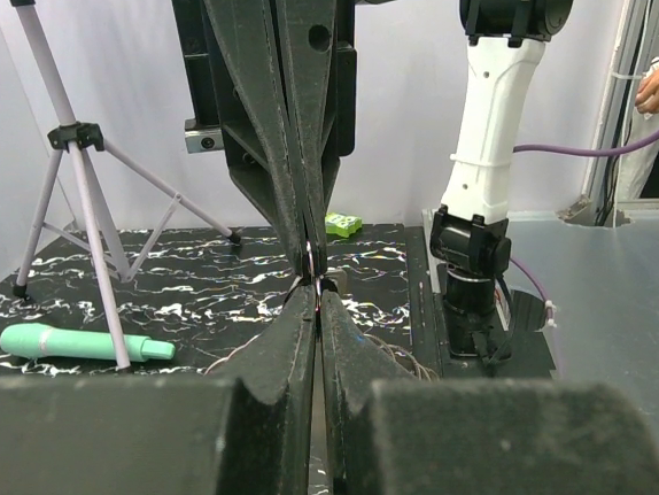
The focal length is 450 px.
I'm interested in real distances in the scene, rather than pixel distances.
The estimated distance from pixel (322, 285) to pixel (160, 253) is 73.1 cm.
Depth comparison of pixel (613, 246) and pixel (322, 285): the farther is pixel (613, 246).
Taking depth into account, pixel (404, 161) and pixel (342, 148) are 63.0 cm apart.
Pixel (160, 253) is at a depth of 81.5 cm.
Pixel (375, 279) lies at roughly 69.1 cm from the camera.
